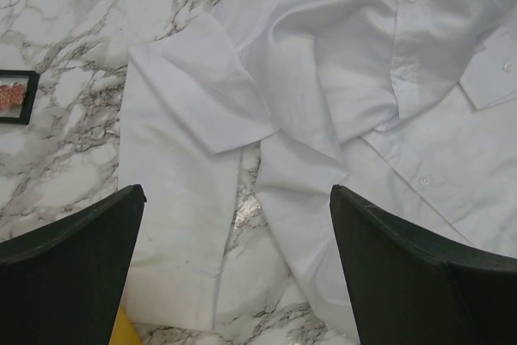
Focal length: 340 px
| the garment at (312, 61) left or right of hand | right |
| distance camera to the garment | 0.318 m |
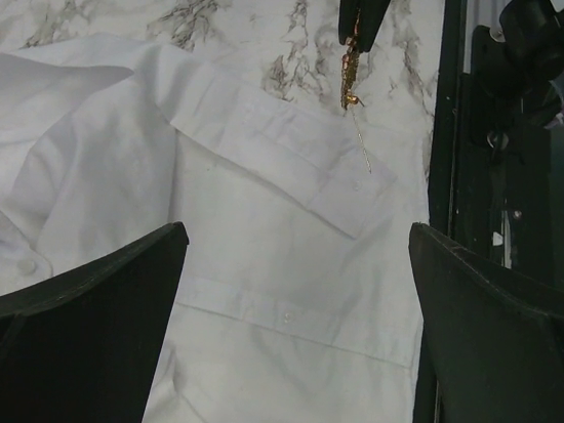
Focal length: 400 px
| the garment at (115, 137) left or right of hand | left |
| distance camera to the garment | 0.349 m |
